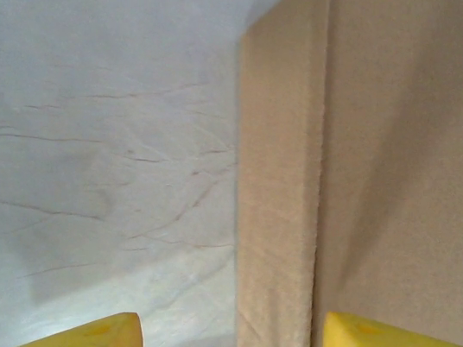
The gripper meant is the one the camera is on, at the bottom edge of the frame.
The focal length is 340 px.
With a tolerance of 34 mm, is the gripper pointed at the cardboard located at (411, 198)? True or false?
False
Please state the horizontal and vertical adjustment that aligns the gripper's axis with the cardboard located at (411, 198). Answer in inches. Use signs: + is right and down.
2.1, -1.2
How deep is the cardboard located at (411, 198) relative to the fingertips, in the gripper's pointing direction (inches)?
0.9
